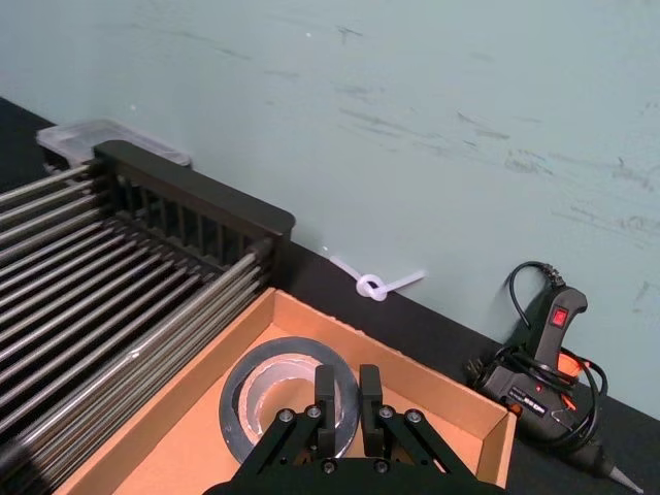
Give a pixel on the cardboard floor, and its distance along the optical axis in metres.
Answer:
(176, 438), 0.265 metres

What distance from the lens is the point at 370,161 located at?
35.8 centimetres

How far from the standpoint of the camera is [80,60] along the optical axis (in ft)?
1.688

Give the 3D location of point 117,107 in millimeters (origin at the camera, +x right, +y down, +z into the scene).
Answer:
(-277, -188, 518)

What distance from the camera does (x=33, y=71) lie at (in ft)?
1.908

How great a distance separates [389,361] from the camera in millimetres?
307

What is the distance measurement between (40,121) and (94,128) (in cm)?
18.6

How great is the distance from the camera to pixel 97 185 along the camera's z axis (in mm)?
386

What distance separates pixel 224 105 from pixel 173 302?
211 mm

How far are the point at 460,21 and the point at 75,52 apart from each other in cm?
48.9

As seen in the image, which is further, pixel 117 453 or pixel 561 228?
pixel 561 228

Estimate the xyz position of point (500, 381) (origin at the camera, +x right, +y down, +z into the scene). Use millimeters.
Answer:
(121, 92, 291)

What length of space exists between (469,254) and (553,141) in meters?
0.111

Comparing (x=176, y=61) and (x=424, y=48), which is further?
(x=176, y=61)

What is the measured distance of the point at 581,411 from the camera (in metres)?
0.289

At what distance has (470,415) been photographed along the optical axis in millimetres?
290

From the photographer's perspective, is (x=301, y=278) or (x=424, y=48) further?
(x=301, y=278)

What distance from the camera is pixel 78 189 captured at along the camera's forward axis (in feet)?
1.222
